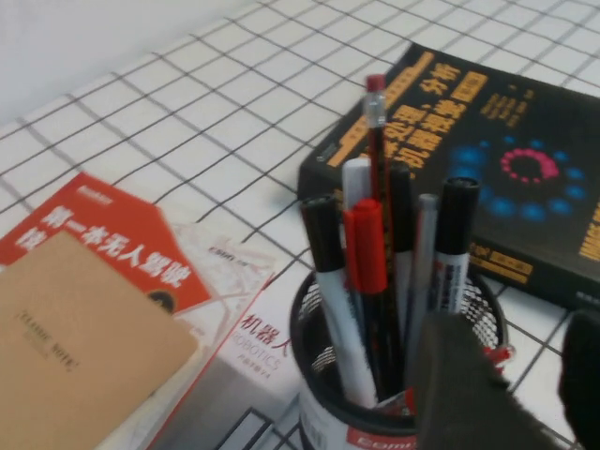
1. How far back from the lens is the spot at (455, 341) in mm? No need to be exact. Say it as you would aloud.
Ninety-four millimetres.
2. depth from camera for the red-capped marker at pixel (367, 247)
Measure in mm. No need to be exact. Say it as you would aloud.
Two hundred twenty-nine millimetres.
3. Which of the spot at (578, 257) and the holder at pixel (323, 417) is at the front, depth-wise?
The holder at pixel (323, 417).
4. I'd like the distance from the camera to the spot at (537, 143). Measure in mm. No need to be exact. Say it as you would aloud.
Four hundred ten millimetres.
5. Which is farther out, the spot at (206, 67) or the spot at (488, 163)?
The spot at (206, 67).
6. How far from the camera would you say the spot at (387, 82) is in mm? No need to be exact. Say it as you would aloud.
Four hundred sixty-seven millimetres.
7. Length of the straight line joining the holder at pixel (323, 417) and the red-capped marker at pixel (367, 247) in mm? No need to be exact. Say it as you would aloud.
Seventy-three millimetres.
